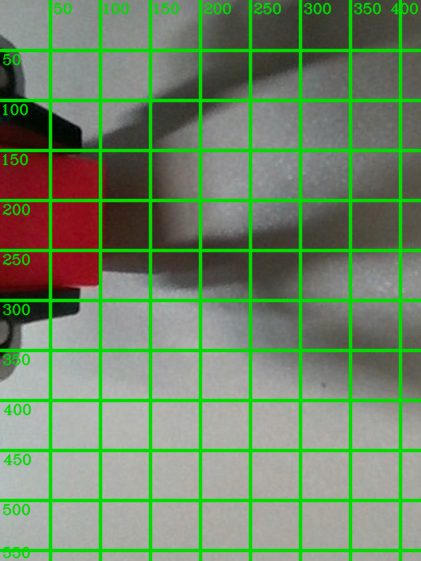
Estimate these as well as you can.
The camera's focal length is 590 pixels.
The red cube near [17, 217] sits 5.7 inches from the camera.
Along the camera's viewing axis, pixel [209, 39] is 5.6 inches out.
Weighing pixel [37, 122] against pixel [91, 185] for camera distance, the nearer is pixel [37, 122].
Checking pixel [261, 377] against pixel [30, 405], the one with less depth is pixel [261, 377].
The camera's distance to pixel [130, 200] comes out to 6.7 inches.
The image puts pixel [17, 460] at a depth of 9.5 inches.
